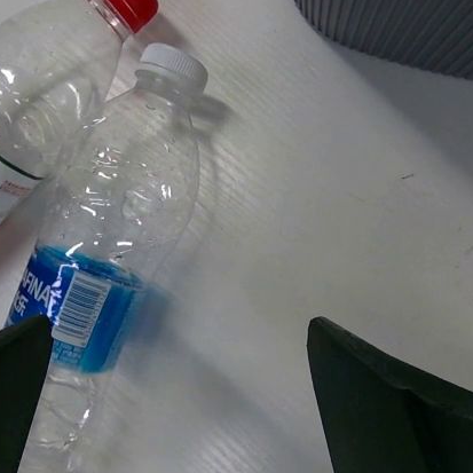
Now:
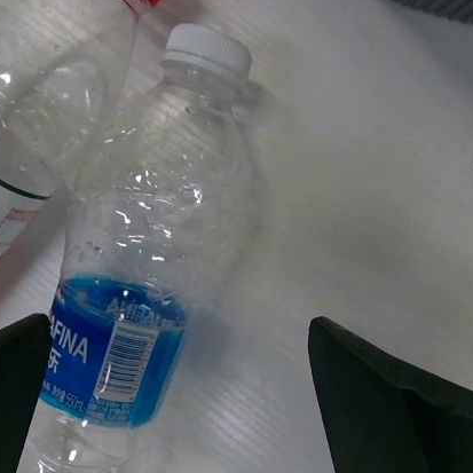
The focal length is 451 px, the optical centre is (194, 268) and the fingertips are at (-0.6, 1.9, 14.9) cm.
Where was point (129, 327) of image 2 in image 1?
[85, 278]
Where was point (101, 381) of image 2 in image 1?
[57, 324]
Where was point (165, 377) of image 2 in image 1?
[115, 333]
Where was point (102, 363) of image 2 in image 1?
[60, 308]
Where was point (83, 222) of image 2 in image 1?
[63, 203]
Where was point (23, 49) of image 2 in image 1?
[25, 53]
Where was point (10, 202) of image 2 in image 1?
[5, 174]
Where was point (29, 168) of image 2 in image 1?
[21, 147]
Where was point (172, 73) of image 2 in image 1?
[142, 80]
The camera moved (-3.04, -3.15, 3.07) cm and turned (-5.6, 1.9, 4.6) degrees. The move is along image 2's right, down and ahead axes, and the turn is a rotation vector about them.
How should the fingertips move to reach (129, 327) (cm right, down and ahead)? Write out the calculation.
Match in image 1: (85, 278)
Lens distortion: small
Without the rotation = (85, 278) rotated by (5.6, -1.9, -4.6) degrees = (68, 243)
Shift in y = 243 - 327 = -84 px
Pixels from centre = 243 - 268 = -25 px
Depth = (focal length × move down - pixels from centre × move ahead) / shift = (451 × (-3.15) - (-25) × 3.07) / (-84) = (-1420.65 - (-76.75)) / (-84) = -1343.9 / (-84) = 16.0 cm
Right of the camera = (x - centre x) × depth / focal length = (129 - 194) × 16.0 / 451 = -2.3 cm
Down from the camera = (y - centre y) × depth / focal length = (327 - 268) × 16.0 / 451 = 2.1 cm
Offset = (right, down, depth) - fingertips = (-2.3, 2.1, 16.0) - (-0.6, 1.9, 14.9) = (-1.7, 0.2, 1.1) cm
Between the fingers? maybe
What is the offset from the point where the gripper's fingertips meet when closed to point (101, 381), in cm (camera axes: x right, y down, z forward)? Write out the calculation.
Match in image 1: (57, 324)
Lens distortion: small
Without the rotation = (57, 324) rotated by (5.6, -1.9, -4.6) degrees = (45, 291)
Shift in y = 291 - 381 = -90 px
Pixels from centre = 291 - 268 = 23 px
Depth = (focal length × move down - pixels from centre × move ahead) / shift = (451 × (-3.15) - 23 × 3.07) / (-90) = (-1420.65 - 70.61) / (-90) = -1491.26 / (-90) = 16.6 cm
Right of the camera = (x - centre x) × depth / focal length = (101 - 194) × 16.6 / 451 = -3.4 cm
Down from the camera = (y - centre y) × depth / focal length = (381 - 268) × 16.6 / 451 = 4.2 cm
Offset = (right, down, depth) - fingertips = (-3.4, 4.2, 16.6) - (-0.6, 1.9, 14.9) = (-2.8, 2.3, 1.7) cm
Between the fingers? no
